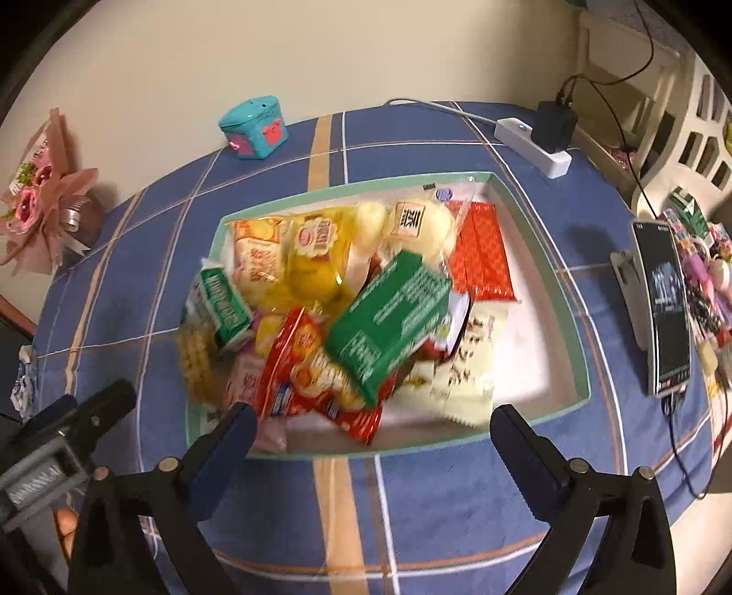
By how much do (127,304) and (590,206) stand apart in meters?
0.611

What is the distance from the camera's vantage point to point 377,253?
0.208m

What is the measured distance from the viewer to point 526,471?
0.071m

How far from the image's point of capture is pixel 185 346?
15.7 cm

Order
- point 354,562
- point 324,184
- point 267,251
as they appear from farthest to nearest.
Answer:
point 324,184, point 267,251, point 354,562

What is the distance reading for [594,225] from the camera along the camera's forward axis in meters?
0.237

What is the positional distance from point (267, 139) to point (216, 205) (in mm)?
128

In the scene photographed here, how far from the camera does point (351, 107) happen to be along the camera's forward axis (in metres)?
0.389

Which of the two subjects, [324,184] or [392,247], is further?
[324,184]

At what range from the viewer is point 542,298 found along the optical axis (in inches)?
7.80

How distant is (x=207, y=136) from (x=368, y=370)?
0.536 m

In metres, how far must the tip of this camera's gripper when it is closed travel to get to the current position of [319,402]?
0.049

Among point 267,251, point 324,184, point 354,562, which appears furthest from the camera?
point 324,184

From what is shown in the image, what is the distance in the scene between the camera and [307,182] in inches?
11.82

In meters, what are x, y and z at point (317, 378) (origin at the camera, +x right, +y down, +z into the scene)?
(-0.030, 0.032, 0.157)

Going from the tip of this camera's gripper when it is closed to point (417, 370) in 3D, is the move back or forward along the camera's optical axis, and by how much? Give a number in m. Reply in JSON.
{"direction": "forward", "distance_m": 0.050}

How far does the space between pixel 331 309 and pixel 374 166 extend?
206mm

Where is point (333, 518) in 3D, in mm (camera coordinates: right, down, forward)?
(-25, 136, 160)

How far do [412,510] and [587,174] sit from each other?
0.463 meters

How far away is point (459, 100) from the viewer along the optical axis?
379 mm

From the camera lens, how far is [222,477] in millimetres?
69

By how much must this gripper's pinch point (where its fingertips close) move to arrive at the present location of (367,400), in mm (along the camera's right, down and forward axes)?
(-2, 6, 18)

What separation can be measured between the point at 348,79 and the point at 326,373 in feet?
1.542

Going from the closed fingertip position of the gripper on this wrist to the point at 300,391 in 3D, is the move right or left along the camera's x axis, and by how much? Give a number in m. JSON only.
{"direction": "left", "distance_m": 0.042}

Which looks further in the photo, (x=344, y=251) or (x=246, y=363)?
(x=344, y=251)

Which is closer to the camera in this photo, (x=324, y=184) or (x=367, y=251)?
(x=367, y=251)

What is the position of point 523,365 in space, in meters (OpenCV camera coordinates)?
(0.115, 0.032, 0.187)
